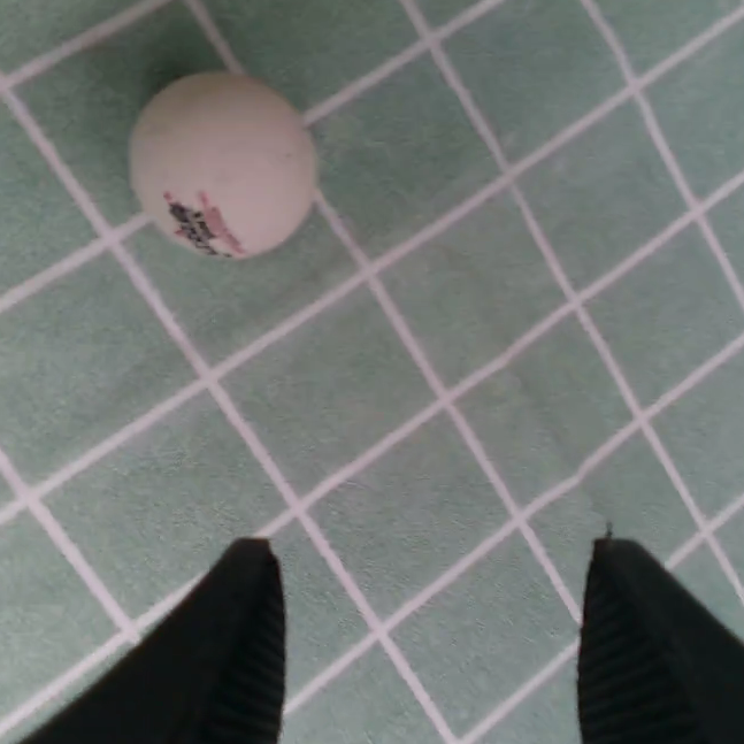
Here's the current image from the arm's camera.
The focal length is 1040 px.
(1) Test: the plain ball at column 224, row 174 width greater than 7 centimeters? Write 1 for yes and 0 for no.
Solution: 0
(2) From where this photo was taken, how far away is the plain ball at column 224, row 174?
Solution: 21 centimeters
